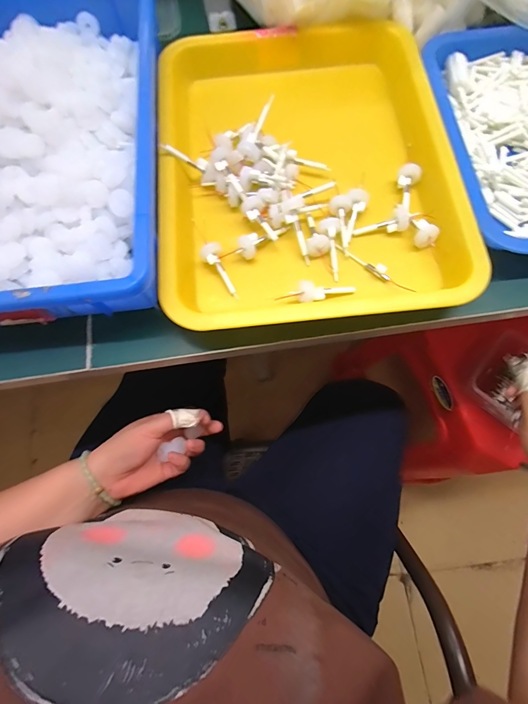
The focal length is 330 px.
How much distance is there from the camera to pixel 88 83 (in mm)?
292

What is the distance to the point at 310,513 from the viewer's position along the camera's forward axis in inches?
16.95

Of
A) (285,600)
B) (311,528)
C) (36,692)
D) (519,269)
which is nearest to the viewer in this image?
(36,692)

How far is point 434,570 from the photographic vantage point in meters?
0.857

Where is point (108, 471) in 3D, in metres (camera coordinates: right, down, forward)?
(-0.156, 0.120, 0.329)

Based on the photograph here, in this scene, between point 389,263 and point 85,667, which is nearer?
point 85,667

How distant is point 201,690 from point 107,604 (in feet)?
0.242

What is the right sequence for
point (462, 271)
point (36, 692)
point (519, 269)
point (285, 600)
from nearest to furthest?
point (36, 692)
point (285, 600)
point (462, 271)
point (519, 269)

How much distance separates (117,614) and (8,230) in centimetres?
29.6

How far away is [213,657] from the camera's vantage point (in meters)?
0.195

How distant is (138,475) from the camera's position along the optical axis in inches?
13.78

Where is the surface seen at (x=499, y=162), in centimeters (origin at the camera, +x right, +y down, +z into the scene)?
(22.7, -18.3, 31.7)

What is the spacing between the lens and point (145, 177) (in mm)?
259

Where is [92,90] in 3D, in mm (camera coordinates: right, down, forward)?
(-154, -234, 293)

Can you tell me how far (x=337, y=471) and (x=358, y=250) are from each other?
0.297 metres

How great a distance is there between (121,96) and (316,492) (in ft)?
1.609

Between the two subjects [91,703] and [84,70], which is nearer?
[91,703]

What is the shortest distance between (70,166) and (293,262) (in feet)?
0.668

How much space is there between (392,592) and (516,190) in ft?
2.927

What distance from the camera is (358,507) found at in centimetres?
42.6

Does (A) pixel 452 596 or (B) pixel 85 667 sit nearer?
(B) pixel 85 667

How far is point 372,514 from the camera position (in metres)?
0.432

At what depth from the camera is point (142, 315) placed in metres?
0.287
